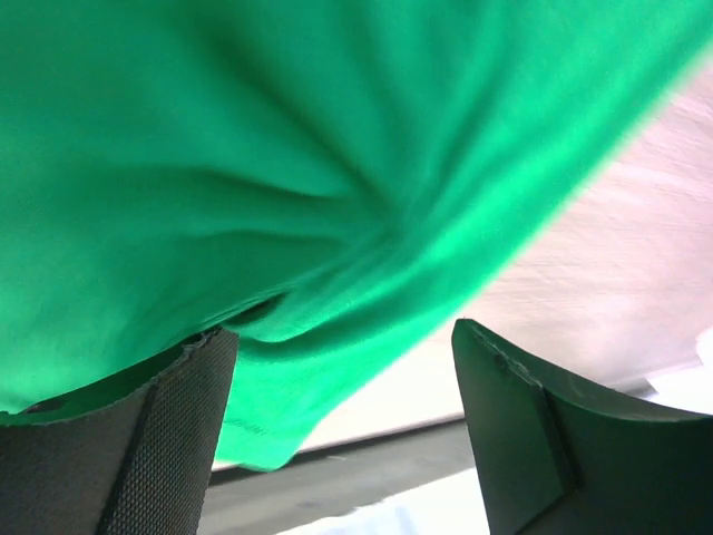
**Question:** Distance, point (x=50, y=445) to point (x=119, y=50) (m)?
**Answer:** Approximately 0.079 m.

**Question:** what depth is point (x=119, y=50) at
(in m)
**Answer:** It's about 0.092 m away.

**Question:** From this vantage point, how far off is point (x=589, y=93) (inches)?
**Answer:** The camera is 5.6 in from point (x=589, y=93).

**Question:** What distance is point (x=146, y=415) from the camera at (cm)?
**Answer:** Around 8.1 cm.

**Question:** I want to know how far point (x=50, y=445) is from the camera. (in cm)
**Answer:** 5.5 cm or so.

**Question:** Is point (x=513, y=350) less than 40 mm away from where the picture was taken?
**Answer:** no

